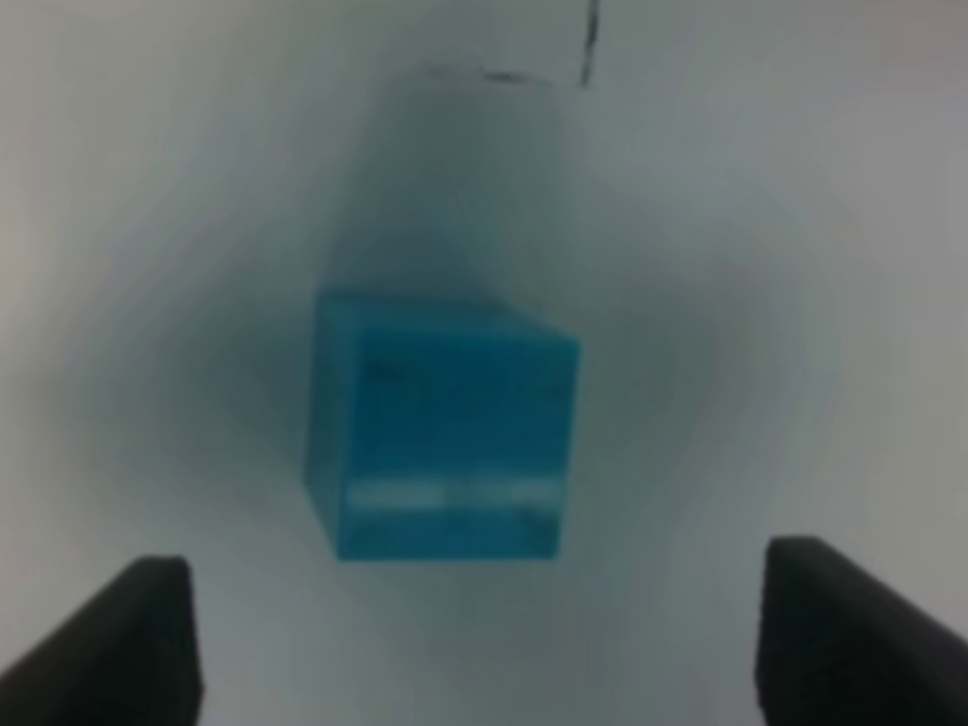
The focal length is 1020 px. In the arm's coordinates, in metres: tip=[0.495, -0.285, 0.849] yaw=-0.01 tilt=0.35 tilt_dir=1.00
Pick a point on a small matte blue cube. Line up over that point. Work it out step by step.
Small matte blue cube: at (441, 398)
Where the gripper would land: (378, 491)
Error right in the image ~ 0.011 m
Error up in the image ~ 0.015 m
Image right, in the arm's axes = (cos(yaw), sin(yaw)) = (cos(-0.01), sin(-0.01)) = (1.000, -0.010)
Image up, in the arm's axes = (-sin(yaw), cos(yaw)) = (0.010, 1.000)
Move = error right * image right + error up * image up = 0.011 * (1.000, -0.010) + 0.015 * (0.010, 1.000) = (0.011, 0.015) m
New position = tip + move = (0.495, -0.285) + (0.011, 0.015) = (0.506, -0.270) m
Length of the move = sqrt(0.011**2 + 0.015**2) = 0.019 m
Already lined up (within 0.02 m)? 0.019 < 0.02, so yes
